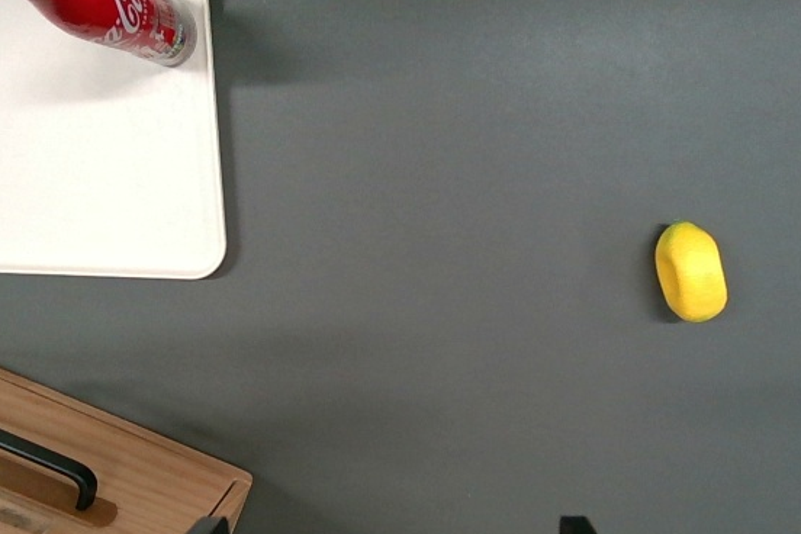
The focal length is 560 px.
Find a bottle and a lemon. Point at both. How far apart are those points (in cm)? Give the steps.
Bottle: pixel (105, 16), depth ≈ 34.6 cm
Lemon: pixel (691, 270), depth ≈ 44.1 cm
Gap across the image ≈ 43.7 cm
Depth gap = 44.1 − 34.6 = 9.5 cm
Distance = √(gap across the image² + depth gap²) = √(43.7² + 9.5²) = 44.7 cm
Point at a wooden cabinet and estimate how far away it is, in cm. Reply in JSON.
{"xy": [54, 526], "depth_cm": 40.9}
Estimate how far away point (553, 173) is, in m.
0.47
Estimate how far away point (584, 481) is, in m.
0.56
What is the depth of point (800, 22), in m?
0.43
